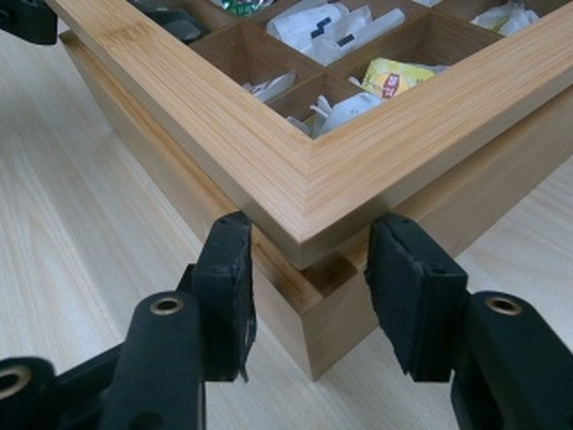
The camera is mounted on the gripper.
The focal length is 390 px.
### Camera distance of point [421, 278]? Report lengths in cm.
Its depth is about 7.0 centimeters.

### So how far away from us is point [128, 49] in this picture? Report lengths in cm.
14.3 centimeters, roughly.

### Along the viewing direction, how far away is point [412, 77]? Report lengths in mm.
I'd estimate 181 millimeters.

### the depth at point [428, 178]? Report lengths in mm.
Roughly 99 millimeters from the viewpoint.

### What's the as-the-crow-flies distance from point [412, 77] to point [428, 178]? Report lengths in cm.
Roughly 10.1 centimeters.

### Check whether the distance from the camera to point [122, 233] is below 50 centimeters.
yes

